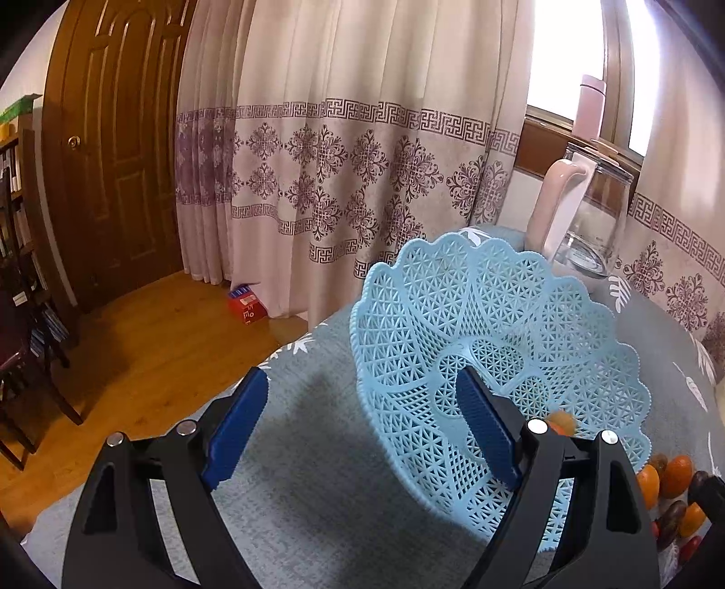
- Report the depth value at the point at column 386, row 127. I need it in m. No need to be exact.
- About 0.53 m.
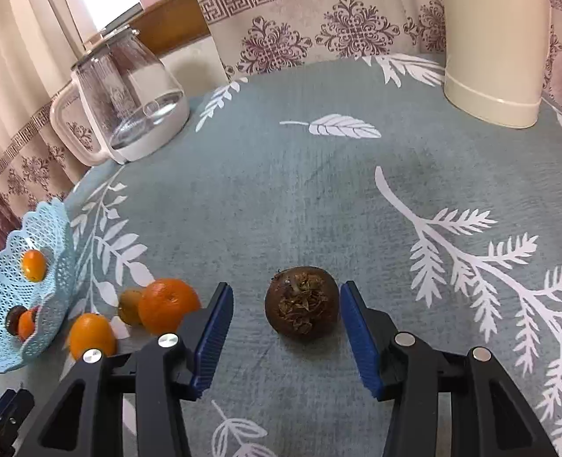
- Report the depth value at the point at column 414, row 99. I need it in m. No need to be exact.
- About 0.25 m.
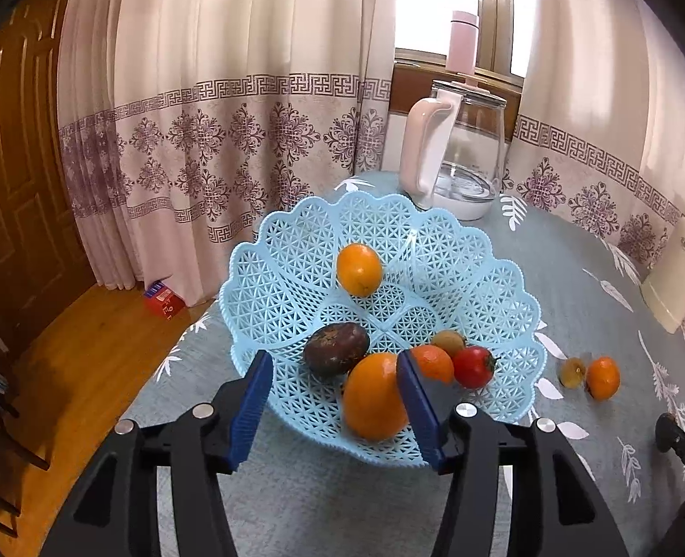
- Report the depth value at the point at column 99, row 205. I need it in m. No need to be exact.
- About 0.86 m.
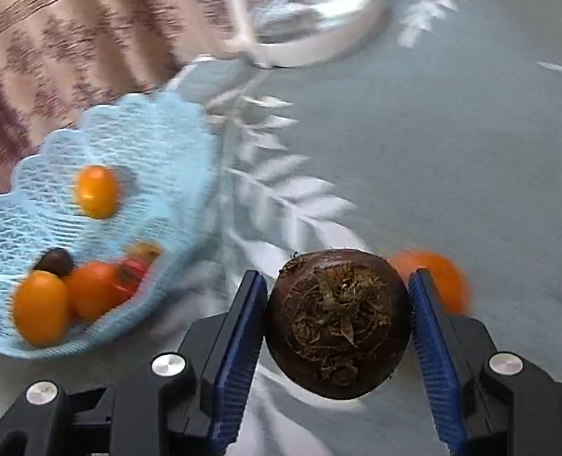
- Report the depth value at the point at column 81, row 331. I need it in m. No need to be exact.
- About 0.25 m.
